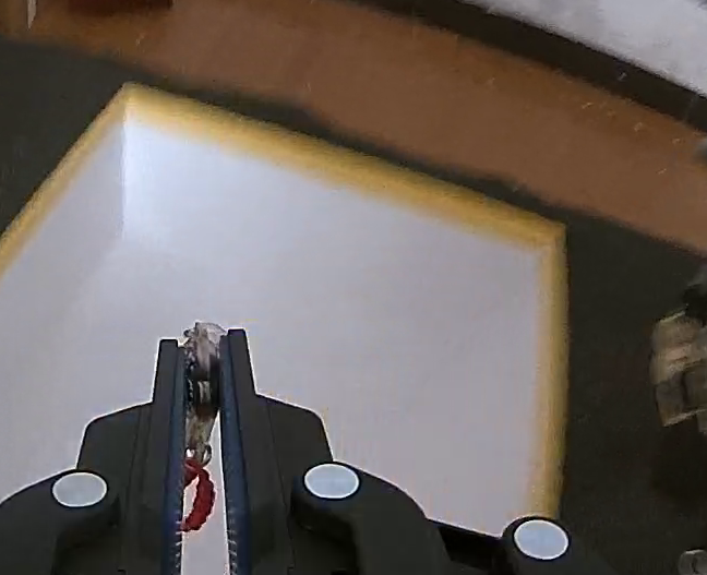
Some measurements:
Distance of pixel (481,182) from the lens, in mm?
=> Roughly 535 mm
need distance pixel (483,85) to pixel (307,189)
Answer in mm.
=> Roughly 1250 mm
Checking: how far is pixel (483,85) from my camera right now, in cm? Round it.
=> Roughly 148 cm
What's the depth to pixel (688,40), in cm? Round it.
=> Roughly 148 cm
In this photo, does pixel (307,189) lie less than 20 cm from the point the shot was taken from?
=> Nope
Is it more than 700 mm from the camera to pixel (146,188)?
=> Nope
